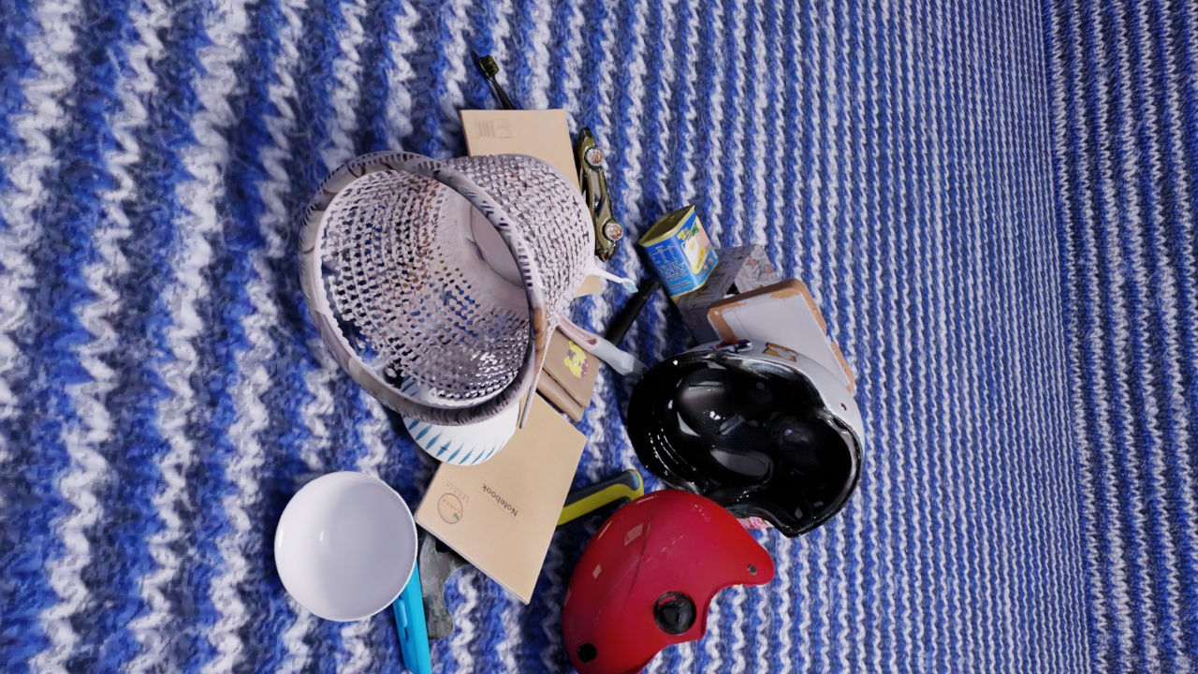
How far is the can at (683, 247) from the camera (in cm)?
110.2
